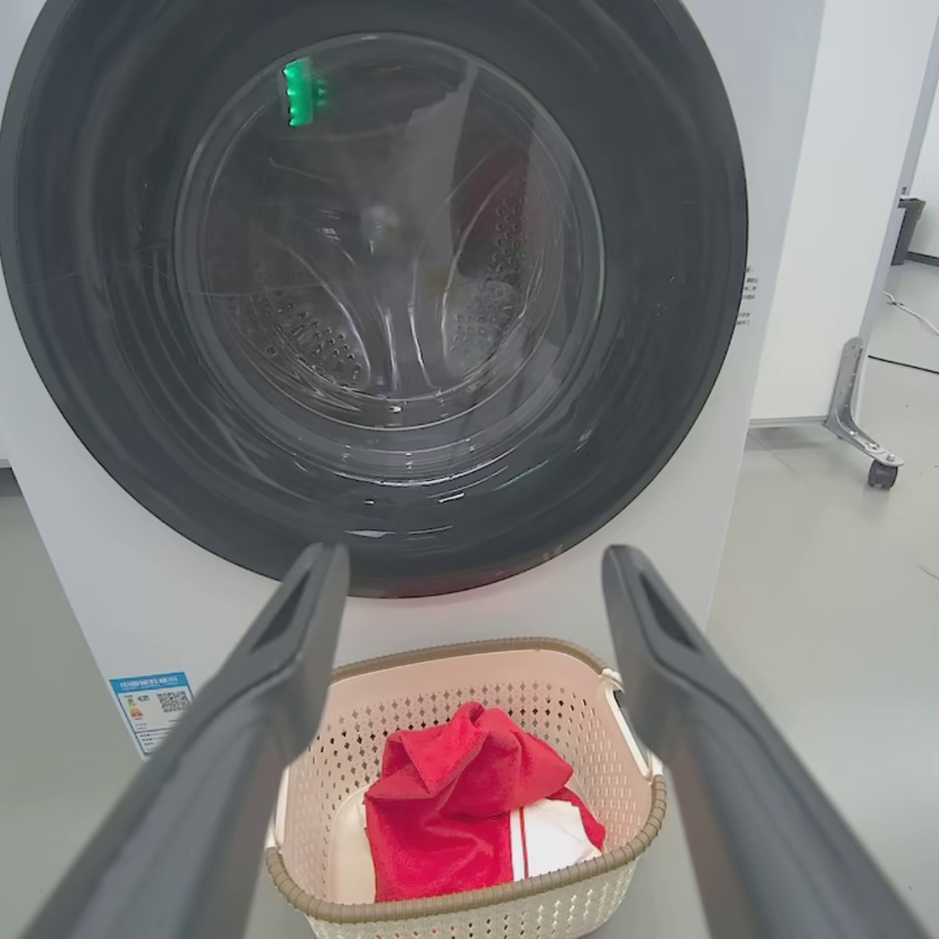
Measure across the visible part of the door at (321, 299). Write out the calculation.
True span ≈ 43.8 cm
Edge pixels: (11, 299), (738, 299)
Span in pixels = 738 - 11 = 727 px
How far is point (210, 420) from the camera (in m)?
0.43
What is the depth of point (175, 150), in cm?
37.1
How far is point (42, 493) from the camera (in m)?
0.44
